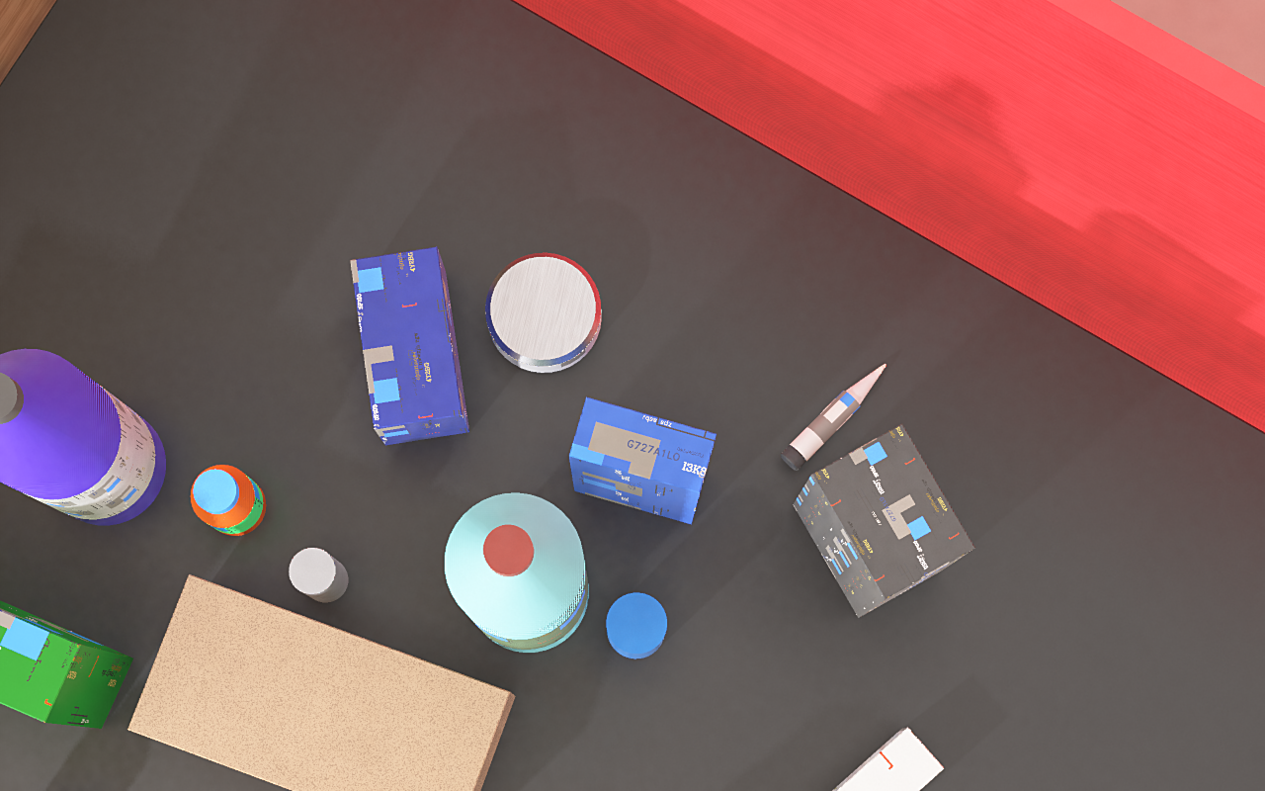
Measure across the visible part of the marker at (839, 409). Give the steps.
Real size: about 10.5 cm
Endpoints: (787, 463), (885, 364)
Apparent size = sqrt((885 - 787)^2 + (463 - 364)^2) = 139 px
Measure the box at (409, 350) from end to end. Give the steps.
Real size: about 13.5 cm
Endpoints: (395, 254), (423, 438)
Apparent size = sqrt((423 - 395)^2 + (438 - 254)^2) = 186 px
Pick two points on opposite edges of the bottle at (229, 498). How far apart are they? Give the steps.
Real size: about 4.2 cm
Endpoints: (211, 525), (245, 475)
Apparent size = sqrt((245 - 211)^2 + (525 - 475)^2) = 60 px
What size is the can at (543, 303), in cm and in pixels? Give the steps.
Real size: about 8.8 cm
Endpoints: (543, 253), (543, 372)
Apparent size = 372 - 253 = 119 px
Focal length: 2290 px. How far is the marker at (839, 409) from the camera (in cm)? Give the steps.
Depth = focal length * real size / apparent size = 2290 * 10.5 / 139 = 173.0 cm
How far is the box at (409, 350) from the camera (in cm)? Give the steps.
Depth = focal length * real size / apparent size = 2290 * 13.5 / 186 = 166.2 cm
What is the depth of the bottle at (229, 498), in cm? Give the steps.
Depth = focal length * real size / apparent size = 2290 * 4.2 / 60 = 160.3 cm
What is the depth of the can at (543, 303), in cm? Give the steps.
Depth = focal length * real size / apparent size = 2290 * 8.8 / 119 = 169.3 cm
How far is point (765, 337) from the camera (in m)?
1.706
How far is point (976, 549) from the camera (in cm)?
168.0
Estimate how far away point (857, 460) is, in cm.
152.0
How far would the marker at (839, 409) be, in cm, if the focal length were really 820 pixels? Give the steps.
Depth = focal length * real size / apparent size = 820 * 10.5 / 139 = 61.9 cm
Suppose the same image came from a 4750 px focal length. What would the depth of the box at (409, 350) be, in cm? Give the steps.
Depth = focal length * real size / apparent size = 4750 * 13.5 / 186 = 344.8 cm
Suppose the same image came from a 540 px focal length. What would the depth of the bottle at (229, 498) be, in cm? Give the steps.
Depth = focal length * real size / apparent size = 540 * 4.2 / 60 = 37.8 cm
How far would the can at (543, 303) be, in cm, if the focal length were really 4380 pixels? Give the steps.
Depth = focal length * real size / apparent size = 4380 * 8.8 / 119 = 323.9 cm
